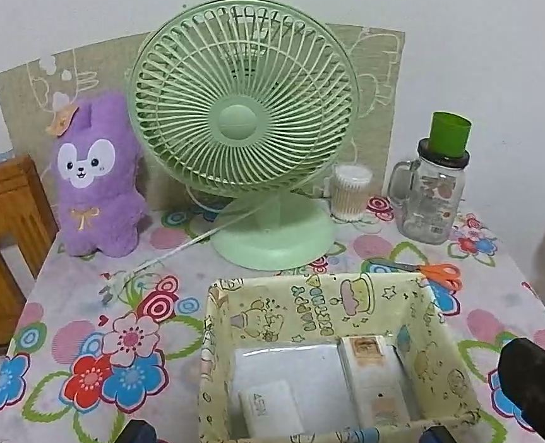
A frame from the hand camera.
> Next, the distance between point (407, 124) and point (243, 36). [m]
0.380 m
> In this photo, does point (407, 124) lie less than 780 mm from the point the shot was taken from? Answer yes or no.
yes
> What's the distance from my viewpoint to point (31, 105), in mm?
493 mm
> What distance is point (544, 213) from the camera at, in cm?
72.0 cm
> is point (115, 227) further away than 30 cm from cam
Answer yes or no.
yes
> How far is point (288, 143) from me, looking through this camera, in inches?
14.0 in
